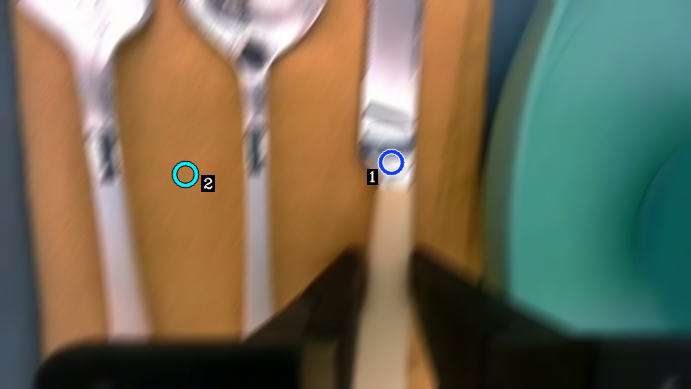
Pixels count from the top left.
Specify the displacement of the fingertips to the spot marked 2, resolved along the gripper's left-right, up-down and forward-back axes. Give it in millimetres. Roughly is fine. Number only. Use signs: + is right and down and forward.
(-49, -32, -16)
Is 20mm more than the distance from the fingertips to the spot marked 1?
nope
